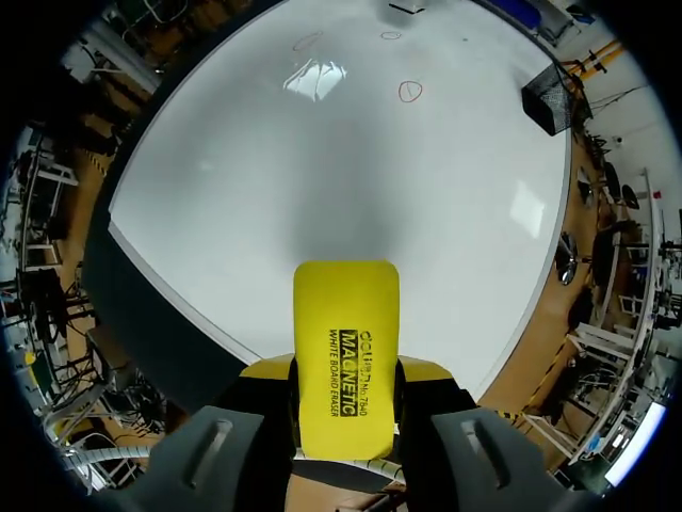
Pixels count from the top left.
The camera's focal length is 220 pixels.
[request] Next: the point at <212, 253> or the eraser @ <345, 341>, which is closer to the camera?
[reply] the eraser @ <345, 341>
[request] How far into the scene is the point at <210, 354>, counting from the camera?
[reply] 201 millimeters
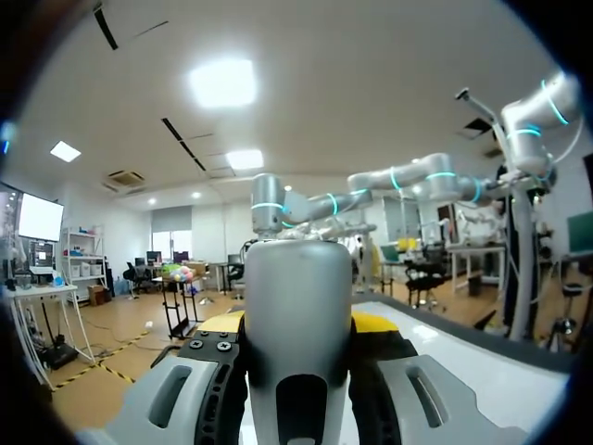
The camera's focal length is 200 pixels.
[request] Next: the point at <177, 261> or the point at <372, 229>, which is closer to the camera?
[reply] the point at <372, 229>
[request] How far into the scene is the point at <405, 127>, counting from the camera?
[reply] 2402 millimeters
